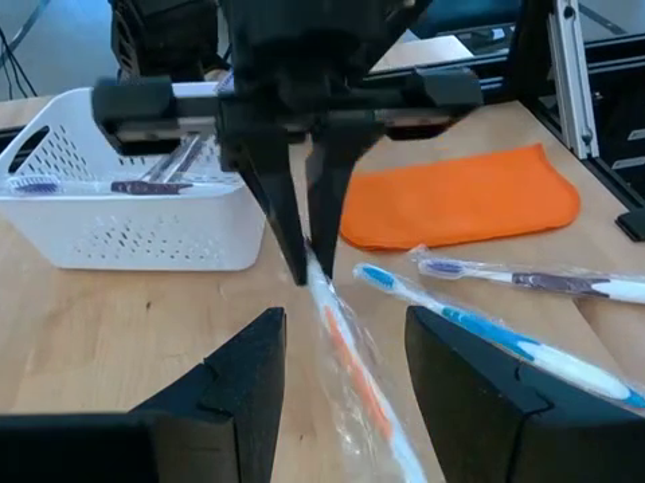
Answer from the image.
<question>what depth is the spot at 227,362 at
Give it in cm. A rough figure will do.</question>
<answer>7 centimeters, roughly.</answer>
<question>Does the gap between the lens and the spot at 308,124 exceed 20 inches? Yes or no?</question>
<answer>No</answer>
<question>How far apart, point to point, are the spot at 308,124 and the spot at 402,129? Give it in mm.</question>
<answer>About 71 millimeters apart.</answer>
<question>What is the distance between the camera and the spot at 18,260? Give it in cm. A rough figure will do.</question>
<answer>35 centimeters.</answer>
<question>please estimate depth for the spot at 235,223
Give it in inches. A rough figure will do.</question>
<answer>That's 11 inches.</answer>
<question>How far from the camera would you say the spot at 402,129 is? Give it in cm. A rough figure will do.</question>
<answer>That's 26 centimeters.</answer>
